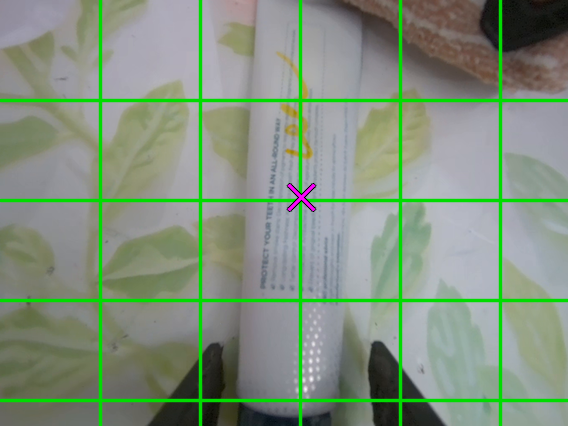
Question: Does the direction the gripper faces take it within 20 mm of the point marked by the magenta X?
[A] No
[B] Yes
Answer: A

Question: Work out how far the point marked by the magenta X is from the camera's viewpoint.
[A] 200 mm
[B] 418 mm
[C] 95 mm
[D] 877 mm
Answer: C

